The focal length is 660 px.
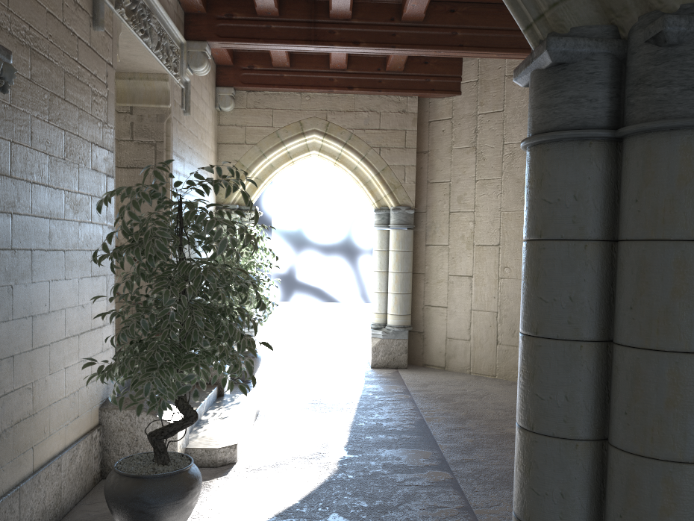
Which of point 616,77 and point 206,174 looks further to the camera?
point 206,174

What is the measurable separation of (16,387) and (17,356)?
0.12m

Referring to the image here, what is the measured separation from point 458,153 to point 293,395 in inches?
123

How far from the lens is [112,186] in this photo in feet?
12.2

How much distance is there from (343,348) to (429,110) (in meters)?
3.20

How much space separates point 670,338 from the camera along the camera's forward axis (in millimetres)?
1359

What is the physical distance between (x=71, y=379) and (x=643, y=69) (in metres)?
2.78

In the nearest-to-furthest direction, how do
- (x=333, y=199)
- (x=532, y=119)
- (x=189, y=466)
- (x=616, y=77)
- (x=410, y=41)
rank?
(x=616, y=77), (x=532, y=119), (x=189, y=466), (x=410, y=41), (x=333, y=199)

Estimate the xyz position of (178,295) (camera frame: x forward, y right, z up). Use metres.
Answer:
(2.60, -0.66, -0.14)

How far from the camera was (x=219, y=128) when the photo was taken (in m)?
7.12

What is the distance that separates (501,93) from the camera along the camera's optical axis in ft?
22.0

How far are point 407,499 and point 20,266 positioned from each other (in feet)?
6.89

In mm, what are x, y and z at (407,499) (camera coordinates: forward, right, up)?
(3301, 306, -1217)

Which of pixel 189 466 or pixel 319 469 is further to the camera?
pixel 319 469

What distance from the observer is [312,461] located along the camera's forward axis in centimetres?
389

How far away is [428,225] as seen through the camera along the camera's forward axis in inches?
288

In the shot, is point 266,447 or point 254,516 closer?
point 254,516

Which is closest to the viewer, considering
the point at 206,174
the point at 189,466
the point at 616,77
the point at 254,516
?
the point at 616,77

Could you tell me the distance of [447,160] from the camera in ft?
23.5

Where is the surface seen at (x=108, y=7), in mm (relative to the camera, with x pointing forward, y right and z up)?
(3661, -1282, 1356)

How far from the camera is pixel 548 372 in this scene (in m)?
1.54

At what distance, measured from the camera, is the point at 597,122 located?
149 cm

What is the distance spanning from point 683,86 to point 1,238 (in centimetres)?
228
